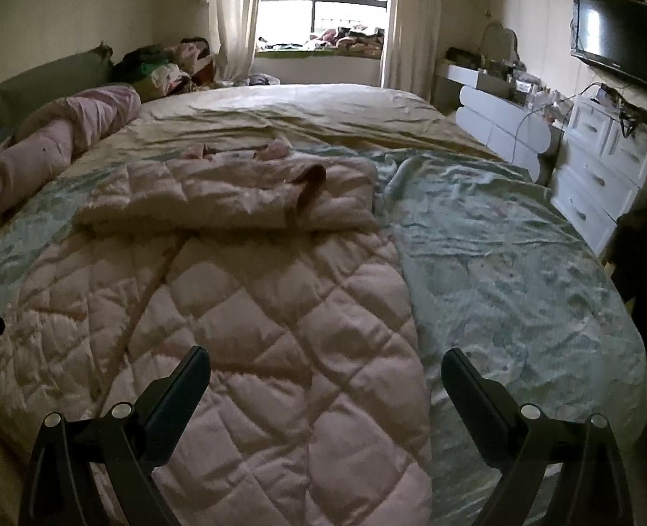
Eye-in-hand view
In camera coordinates, the surface at (244, 414) has a depth of 0.177 metres.
In camera coordinates, the surface at (513, 87) has a depth of 1.484 metres.
In camera coordinates, the surface at (217, 209) has a depth of 0.317 metres.
In camera coordinates, the surface at (355, 297) has a depth of 0.263 metres.
In camera coordinates, the surface at (236, 433) has a depth of 0.165 metres.
